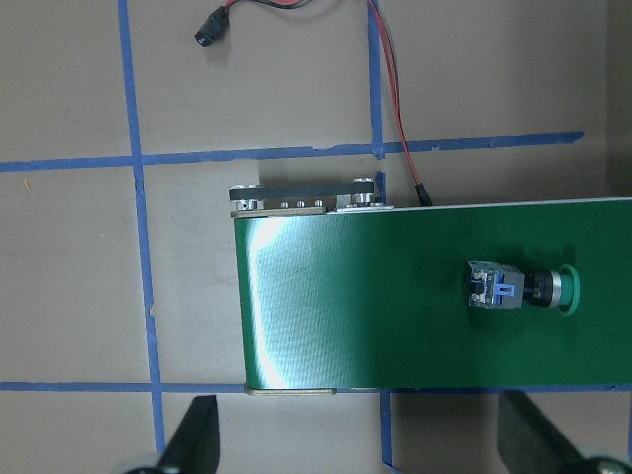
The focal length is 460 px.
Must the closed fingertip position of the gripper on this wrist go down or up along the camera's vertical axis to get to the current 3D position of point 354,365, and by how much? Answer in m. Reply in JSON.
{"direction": "down", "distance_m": 0.050}

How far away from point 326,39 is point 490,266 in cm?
25.2

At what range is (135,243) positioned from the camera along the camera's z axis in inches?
18.38

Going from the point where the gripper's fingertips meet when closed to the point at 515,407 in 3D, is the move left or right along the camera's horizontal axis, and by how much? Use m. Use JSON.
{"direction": "right", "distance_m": 0.044}

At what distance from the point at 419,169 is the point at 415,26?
13.0 centimetres

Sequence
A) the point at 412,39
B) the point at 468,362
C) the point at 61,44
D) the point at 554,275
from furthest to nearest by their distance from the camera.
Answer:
the point at 61,44 > the point at 412,39 > the point at 468,362 > the point at 554,275

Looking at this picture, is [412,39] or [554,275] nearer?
[554,275]

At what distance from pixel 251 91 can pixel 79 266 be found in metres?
0.253

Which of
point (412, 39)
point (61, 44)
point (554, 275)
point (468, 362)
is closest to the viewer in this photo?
point (554, 275)

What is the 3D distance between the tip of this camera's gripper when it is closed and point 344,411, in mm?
328

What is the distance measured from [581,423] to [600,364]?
0.360 ft

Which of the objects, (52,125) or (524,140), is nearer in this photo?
(524,140)

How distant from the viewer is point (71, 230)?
47.1 centimetres

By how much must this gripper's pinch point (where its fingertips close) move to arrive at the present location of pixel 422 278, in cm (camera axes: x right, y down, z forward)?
(7.2, -2.5, 21.5)

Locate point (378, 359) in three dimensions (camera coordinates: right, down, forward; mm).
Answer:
(50, 102, 385)

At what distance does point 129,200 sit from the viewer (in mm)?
462

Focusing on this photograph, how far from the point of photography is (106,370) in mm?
487

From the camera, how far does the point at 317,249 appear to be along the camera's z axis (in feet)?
1.243

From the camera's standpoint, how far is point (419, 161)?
0.431 meters

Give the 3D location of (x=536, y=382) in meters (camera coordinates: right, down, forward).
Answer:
(0.180, 0.119, 0.378)

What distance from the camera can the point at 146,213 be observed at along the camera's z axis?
46.2cm

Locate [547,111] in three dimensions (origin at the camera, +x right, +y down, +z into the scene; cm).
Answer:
(20.8, -11.6, 41.6)

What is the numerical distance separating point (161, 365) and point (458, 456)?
0.318 meters

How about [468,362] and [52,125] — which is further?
[52,125]

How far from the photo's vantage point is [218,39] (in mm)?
435

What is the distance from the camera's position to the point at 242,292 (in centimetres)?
39.1

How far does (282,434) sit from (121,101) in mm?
374
